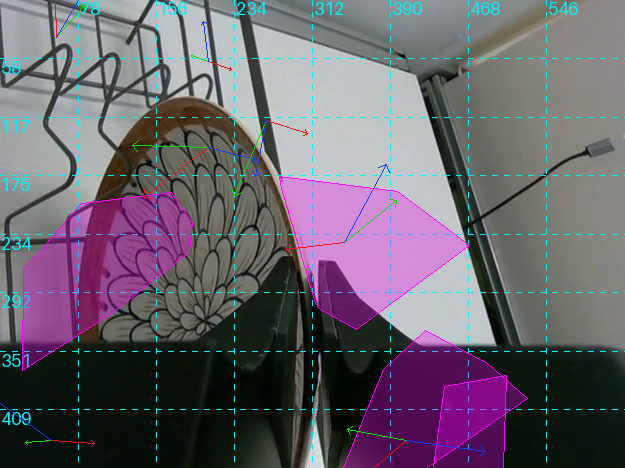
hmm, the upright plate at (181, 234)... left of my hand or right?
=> left
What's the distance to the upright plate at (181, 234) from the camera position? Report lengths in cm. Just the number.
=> 20.8
